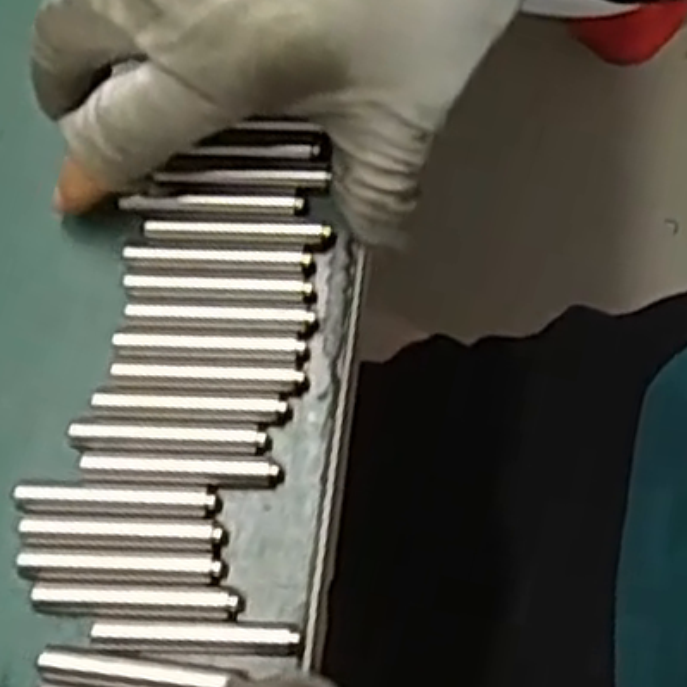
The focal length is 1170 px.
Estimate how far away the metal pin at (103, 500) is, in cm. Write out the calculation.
Endpoints: (12, 496), (220, 504)
True size ≈ 5.1 cm
Size in the image = √((220 − 12)² + (504 − 496)²) = 208 px
Distance from the camera = focal length × true size / size in the image = 1170 × 5.1 / 208 = 28.7 cm
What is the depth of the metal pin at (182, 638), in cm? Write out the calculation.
Endpoints: (89, 632), (302, 641)
True size ≈ 5.0 cm
Size in the image = √((302 − 89)² + (641 − 632)²) = 213 px
Distance from the camera = focal length × true size / size in the image = 1170 × 5.0 / 213 = 27.5 cm
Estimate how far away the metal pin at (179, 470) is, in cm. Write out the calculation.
Endpoints: (78, 467), (282, 473)
True size ≈ 5.0 cm
Size in the image = √((282 − 78)² + (473 − 467)²) = 204 px
Distance from the camera = focal length × true size / size in the image = 1170 × 5.0 / 204 = 28.7 cm
